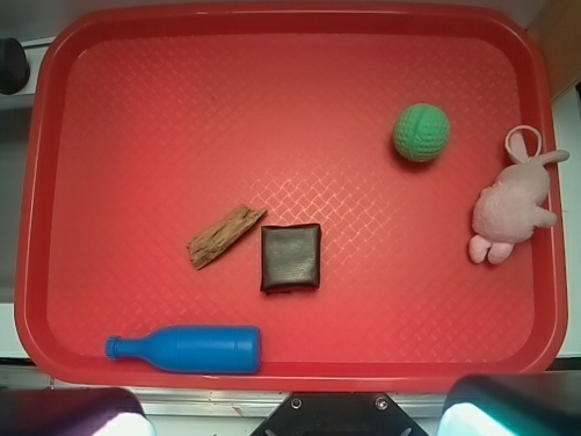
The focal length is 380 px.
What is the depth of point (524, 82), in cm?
29.9
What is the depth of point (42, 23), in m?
0.314
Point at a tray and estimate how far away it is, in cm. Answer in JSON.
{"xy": [139, 129], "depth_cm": 30.9}
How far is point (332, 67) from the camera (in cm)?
31.1
